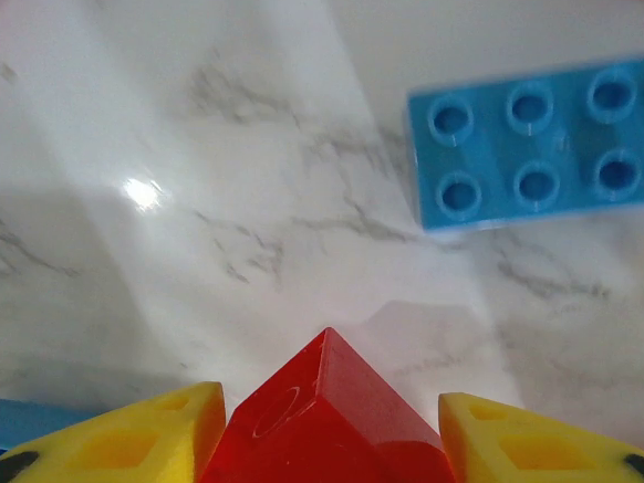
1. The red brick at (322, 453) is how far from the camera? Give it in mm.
74 millimeters
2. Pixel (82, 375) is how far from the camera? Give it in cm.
13.4 centimeters
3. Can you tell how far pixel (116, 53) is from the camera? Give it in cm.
12.1 centimeters
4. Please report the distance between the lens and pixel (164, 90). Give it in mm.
121 millimeters
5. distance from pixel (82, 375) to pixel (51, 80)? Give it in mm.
88 millimeters
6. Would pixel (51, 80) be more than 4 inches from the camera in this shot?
yes
